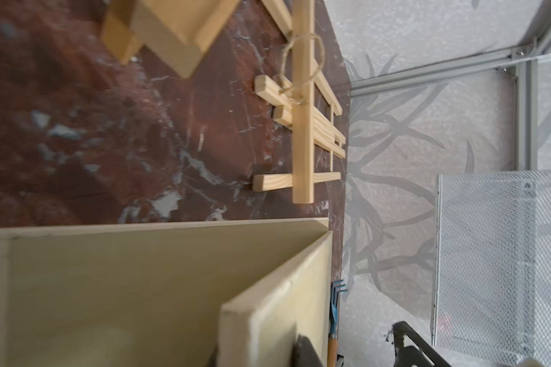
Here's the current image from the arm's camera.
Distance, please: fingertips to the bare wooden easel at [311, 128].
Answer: It's 24.2 centimetres.
